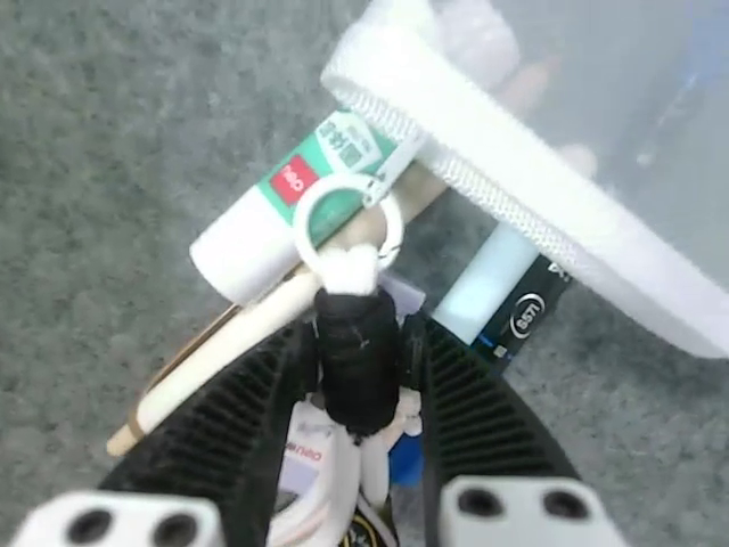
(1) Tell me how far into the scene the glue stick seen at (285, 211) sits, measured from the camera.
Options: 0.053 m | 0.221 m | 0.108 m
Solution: 0.108 m
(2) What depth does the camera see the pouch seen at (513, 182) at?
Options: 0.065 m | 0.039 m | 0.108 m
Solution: 0.108 m
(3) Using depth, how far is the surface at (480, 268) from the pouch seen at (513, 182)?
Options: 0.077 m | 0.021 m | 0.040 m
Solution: 0.021 m
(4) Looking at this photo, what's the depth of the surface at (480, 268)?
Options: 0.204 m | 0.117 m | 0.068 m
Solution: 0.117 m
